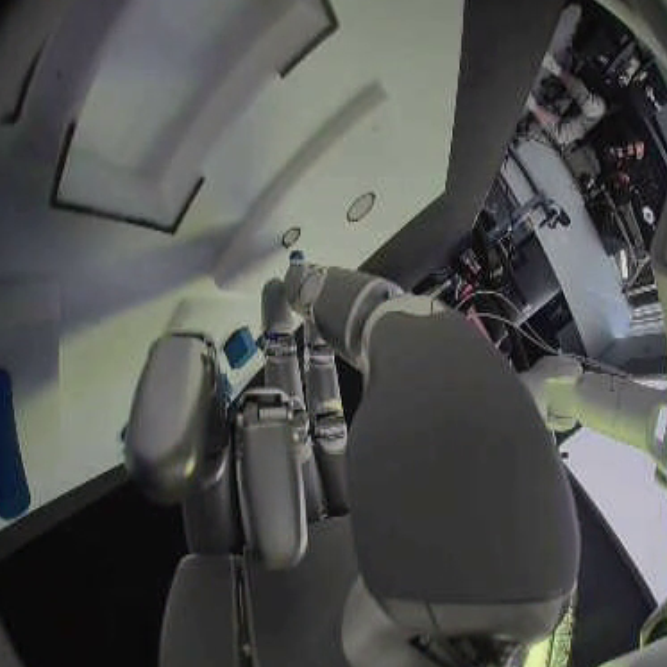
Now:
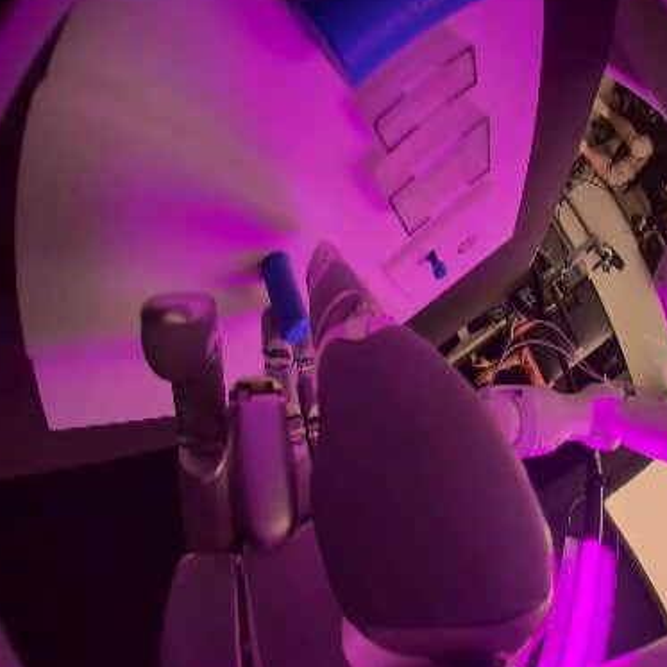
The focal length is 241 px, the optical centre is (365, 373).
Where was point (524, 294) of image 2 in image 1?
[467, 257]
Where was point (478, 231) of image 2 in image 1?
[383, 185]
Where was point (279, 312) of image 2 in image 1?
moved
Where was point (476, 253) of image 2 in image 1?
[391, 217]
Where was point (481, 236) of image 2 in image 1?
[393, 193]
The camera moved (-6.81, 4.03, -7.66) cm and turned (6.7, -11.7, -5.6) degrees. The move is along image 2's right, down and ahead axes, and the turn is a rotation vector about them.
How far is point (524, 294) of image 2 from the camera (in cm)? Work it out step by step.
Same point in image 1: (467, 257)
Lens distortion: too large to triangulate
Estimated depth ≈ 58.1 cm
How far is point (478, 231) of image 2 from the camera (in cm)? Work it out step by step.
Same point in image 1: (383, 185)
Lens distortion: too large to triangulate
Estimated depth ≈ 21.9 cm
